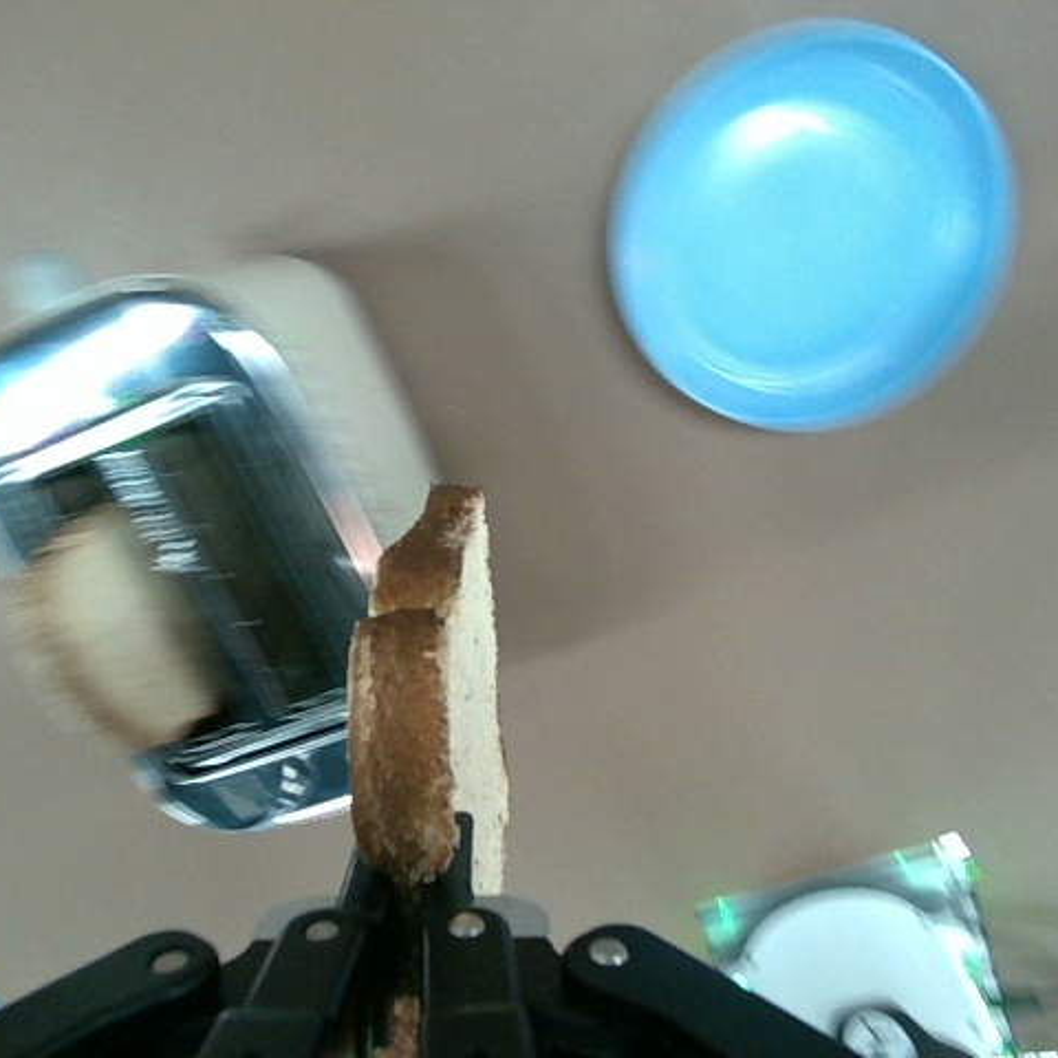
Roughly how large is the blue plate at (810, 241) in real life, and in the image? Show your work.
Actual size ~ 20.9 cm
Edges: (677, 90), (949, 363)
Size in pixels = sqrt((949 - 677)**2 + (363 - 90)**2) = 385 px
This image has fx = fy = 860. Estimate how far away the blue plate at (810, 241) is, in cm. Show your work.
Distance from the camera = focal length * actual size / size in pixels = 860 * 20.9 / 385 = 46.7 cm
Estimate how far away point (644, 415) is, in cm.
50.5
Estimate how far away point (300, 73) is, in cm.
45.1
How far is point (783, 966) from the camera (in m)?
0.597
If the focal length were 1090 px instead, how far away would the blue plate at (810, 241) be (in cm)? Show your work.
Distance from the camera = focal length * actual size / size in pixels = 1090 * 20.9 / 385 = 59.2 cm
